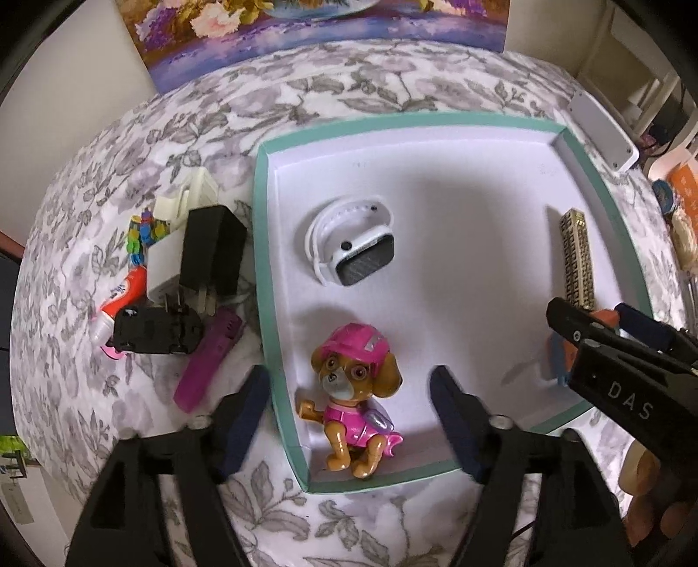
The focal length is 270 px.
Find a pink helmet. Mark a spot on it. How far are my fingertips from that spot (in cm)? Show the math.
Where the fingertips would meet: at (347, 369), depth ≈ 13.1 cm
Pink helmet: at (360, 341), depth ≈ 11.9 cm
Ahead = object depth − fingertip depth = 11.9 − 13.1 = -1.2 cm
Right of the fingertips ≈ 0.6 cm
Down from the fingertips ≈ -1.6 cm
Total distance = √(ahead² + right² + down²) = √((-1.2)² + 0.6² + (-1.6)²) = 2.1 cm
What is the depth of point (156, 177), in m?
0.216
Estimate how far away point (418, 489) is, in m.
0.132
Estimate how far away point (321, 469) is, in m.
0.139
